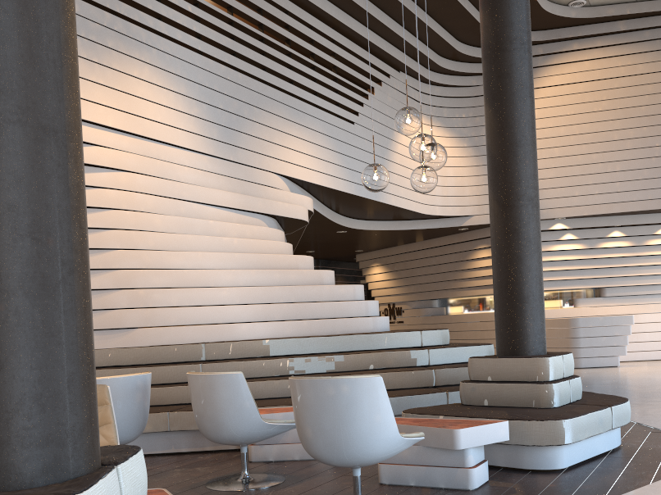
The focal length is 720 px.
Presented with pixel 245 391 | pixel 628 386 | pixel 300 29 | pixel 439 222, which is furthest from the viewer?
pixel 439 222

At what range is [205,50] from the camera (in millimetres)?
7983

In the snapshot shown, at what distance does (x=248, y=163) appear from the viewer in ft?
27.7

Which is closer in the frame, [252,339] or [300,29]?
[252,339]

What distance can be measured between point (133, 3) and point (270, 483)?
4857 mm

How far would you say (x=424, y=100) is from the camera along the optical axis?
13.2 meters

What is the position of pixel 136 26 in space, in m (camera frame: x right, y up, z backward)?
(-1.82, 2.05, -7.11)

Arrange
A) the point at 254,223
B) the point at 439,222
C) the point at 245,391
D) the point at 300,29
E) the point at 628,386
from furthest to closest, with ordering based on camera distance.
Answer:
the point at 439,222 → the point at 300,29 → the point at 628,386 → the point at 254,223 → the point at 245,391

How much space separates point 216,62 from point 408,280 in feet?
30.0

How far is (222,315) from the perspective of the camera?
6.99 m

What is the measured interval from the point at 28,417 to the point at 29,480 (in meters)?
0.13

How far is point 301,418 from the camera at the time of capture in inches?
144

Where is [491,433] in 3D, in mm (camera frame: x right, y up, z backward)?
(978, -1127, -4270)

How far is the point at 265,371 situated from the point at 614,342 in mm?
8244

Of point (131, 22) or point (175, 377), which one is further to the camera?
point (131, 22)

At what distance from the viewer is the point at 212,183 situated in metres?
7.84

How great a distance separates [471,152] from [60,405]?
12540 mm

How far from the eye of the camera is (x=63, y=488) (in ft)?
4.77

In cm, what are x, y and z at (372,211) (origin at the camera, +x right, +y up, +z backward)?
(72, 59, -1241)

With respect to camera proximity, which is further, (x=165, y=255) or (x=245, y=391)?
(x=165, y=255)

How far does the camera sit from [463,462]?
418 cm

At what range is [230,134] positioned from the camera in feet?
26.9

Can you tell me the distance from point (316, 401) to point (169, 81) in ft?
15.7
